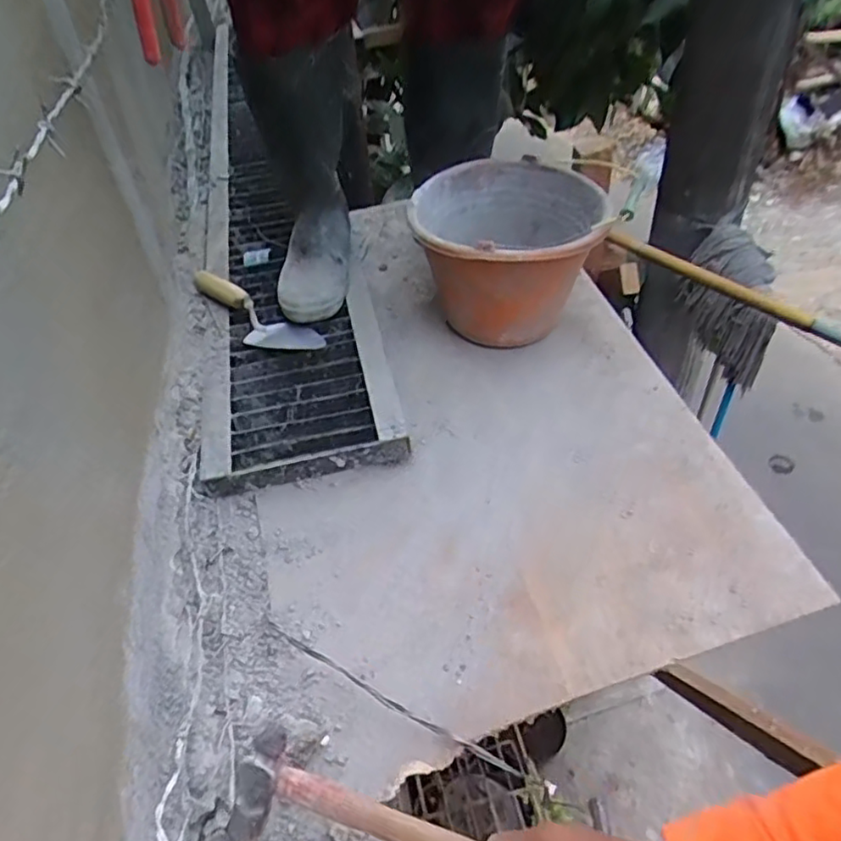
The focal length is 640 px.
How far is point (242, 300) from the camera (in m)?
0.976
